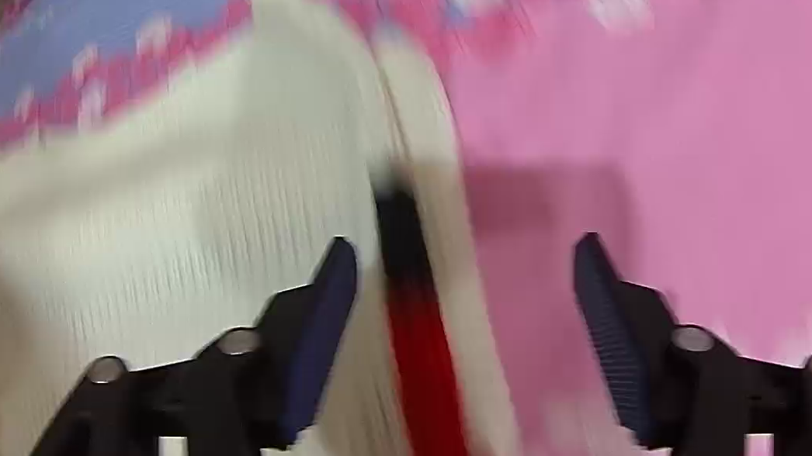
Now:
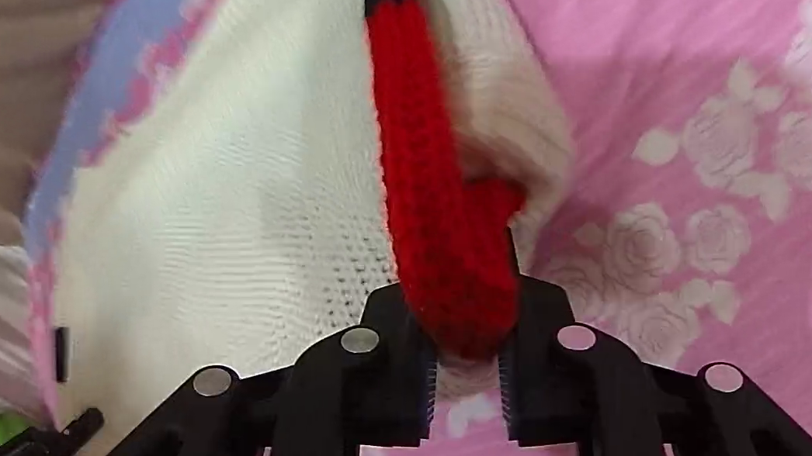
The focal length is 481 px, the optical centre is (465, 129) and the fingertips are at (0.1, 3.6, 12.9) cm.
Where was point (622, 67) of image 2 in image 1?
[562, 316]
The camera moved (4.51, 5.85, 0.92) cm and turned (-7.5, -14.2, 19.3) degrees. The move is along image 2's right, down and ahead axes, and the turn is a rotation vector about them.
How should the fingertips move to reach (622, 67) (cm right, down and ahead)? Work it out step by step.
In image 1: (562, 316)
Lens distortion: too large to triangulate
Depth ≈ 14.7 cm
Right of the camera ≈ 5.0 cm
Down from the camera ≈ -2.0 cm
Offset = (right, down, depth) - fingertips = (5.0, -2.0, 14.7) - (0.1, 3.6, 12.9) = (4.9, -5.6, 1.8) cm
Would the fingertips close on that exact spot? no
